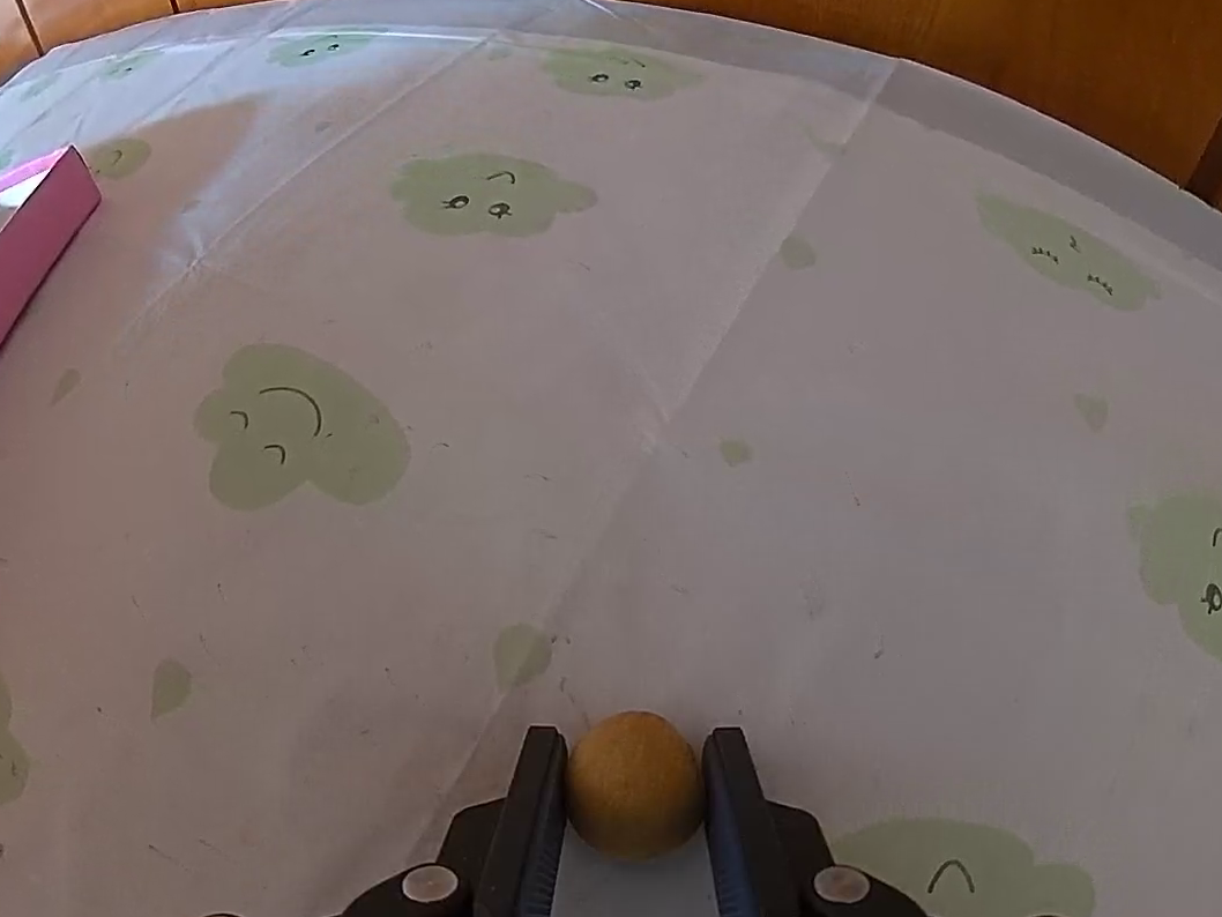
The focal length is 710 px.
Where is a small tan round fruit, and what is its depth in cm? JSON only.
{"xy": [630, 785], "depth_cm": 10.9}
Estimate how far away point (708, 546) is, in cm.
14.3
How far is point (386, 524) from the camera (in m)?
0.145
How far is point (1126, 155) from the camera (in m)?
0.242
